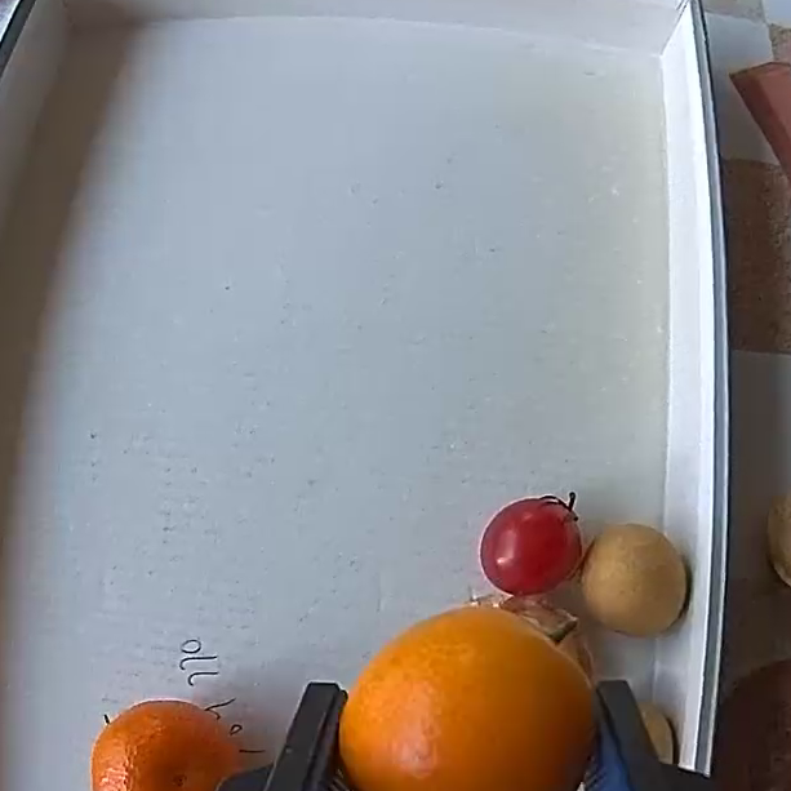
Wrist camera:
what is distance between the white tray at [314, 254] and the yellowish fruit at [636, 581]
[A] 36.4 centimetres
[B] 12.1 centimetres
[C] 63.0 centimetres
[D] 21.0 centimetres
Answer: [B]
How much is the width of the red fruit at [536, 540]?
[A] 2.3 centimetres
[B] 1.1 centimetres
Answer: [A]
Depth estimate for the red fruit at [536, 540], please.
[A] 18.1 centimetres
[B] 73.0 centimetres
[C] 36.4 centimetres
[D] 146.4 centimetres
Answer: [A]
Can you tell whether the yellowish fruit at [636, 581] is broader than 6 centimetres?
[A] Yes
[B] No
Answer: [B]
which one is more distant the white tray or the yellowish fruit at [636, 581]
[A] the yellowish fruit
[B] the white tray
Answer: [B]
